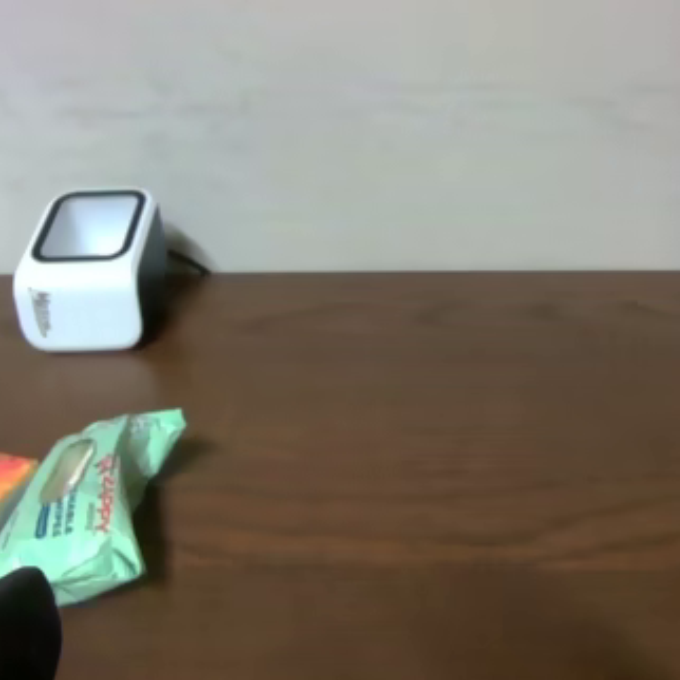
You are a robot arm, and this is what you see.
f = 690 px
Would the left arm have the shorter reach to the mint packet at (x=66, y=537), if arms stood at the photo's left and right edges?
=> Yes
If I crop the image to keep only what lies right of the gripper, will the mint packet at (x=66, y=537) still be in the crop?
=> No
